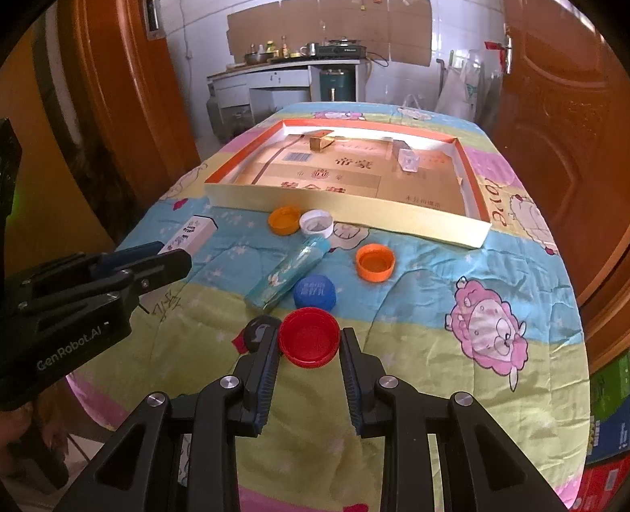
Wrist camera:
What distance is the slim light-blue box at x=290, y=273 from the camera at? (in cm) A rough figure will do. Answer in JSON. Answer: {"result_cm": 19}
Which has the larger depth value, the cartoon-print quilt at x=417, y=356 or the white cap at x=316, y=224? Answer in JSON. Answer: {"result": "white cap"}
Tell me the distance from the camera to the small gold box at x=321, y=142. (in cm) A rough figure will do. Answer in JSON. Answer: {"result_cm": 36}
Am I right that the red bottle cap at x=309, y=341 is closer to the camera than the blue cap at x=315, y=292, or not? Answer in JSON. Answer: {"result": true}
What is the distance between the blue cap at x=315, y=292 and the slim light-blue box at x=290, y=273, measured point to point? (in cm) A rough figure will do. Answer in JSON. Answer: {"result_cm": 3}
